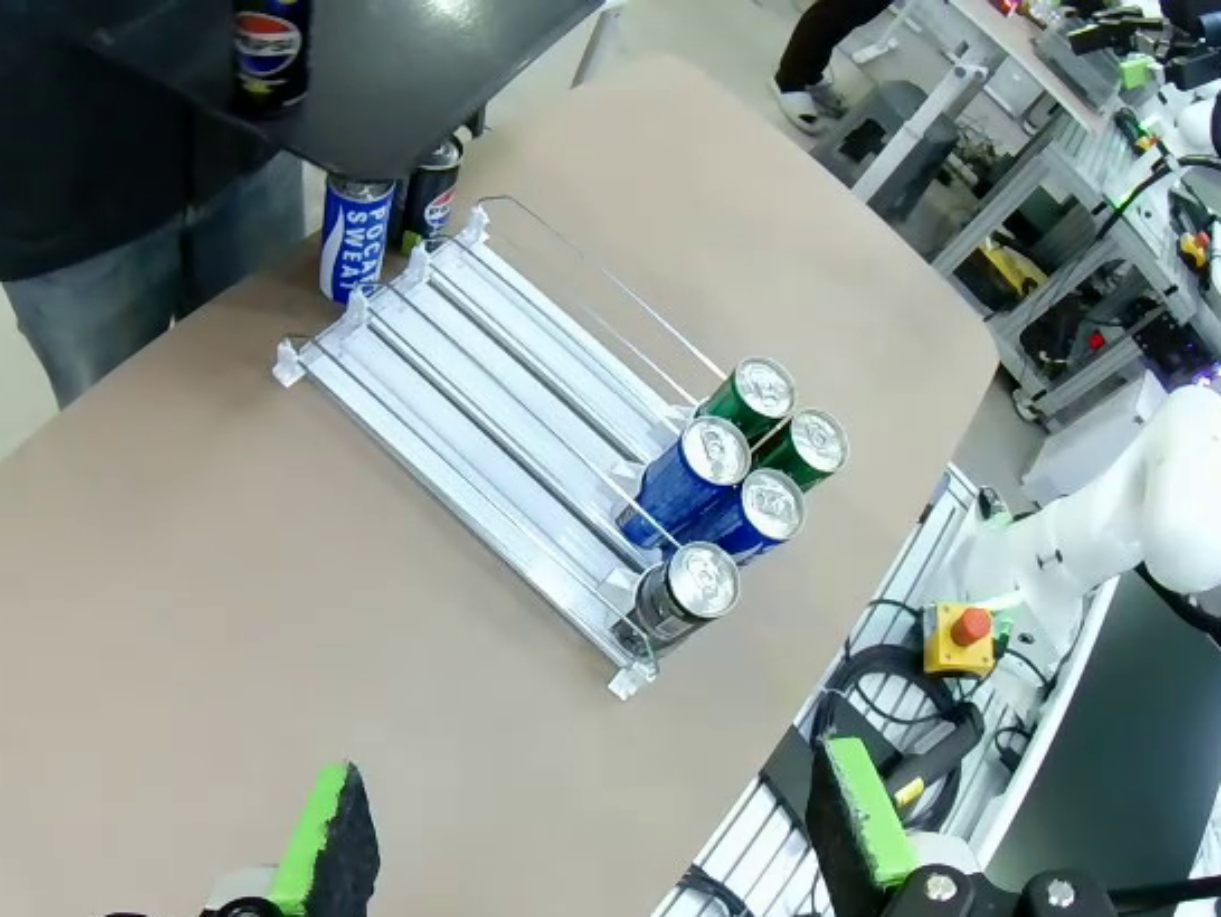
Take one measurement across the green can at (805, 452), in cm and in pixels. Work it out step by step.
Actual size ≈ 4.9 cm
Edge pixels: (781, 428), (829, 475)
Size in pixels = √((829 - 781)² + (475 - 428)²) = 67 px
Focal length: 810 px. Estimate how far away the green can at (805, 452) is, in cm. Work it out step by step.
Depth = focal length · actual size / size in pixels = 810 · 4.9 / 67 = 59.2 cm
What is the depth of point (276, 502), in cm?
58.9
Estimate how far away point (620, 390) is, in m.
0.699
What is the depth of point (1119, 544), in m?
0.702
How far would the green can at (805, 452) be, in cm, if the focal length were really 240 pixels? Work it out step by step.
Depth = focal length · actual size / size in pixels = 240 · 4.9 / 67 = 17.6 cm
